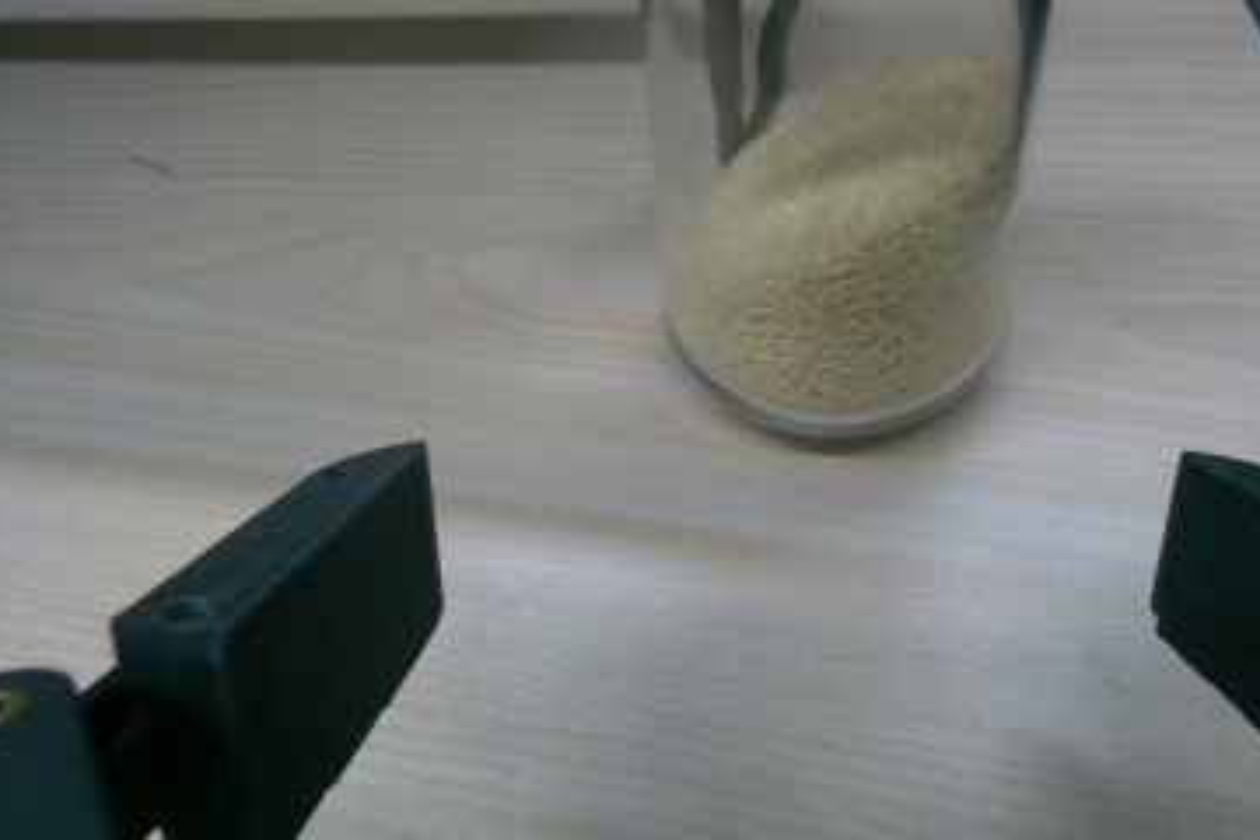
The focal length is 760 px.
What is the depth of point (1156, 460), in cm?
20.3
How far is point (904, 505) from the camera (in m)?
0.200
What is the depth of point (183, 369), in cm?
25.7
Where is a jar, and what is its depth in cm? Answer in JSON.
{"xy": [841, 106], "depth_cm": 15.9}
